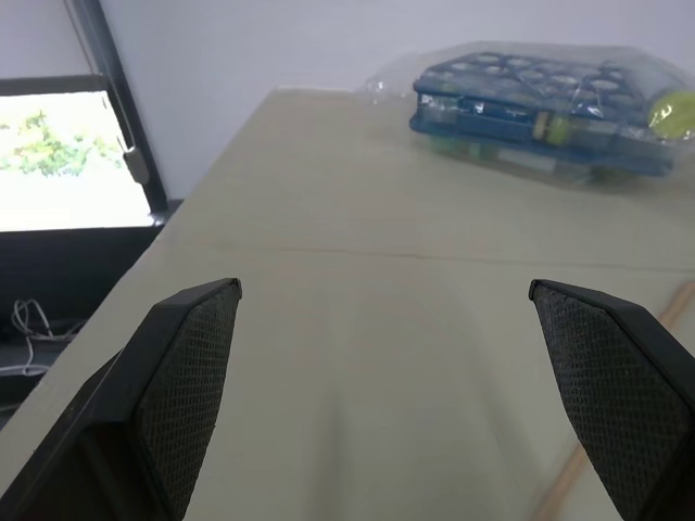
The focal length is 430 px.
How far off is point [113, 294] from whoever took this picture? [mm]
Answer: Around 293 millimetres.
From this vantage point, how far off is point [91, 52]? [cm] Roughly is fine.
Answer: Around 86 centimetres.
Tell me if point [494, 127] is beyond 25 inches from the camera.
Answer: No.
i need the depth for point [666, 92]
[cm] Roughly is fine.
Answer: Around 36 centimetres.
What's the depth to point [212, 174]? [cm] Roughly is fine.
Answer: Around 44 centimetres.
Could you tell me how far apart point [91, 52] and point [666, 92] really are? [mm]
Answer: Around 981 millimetres.
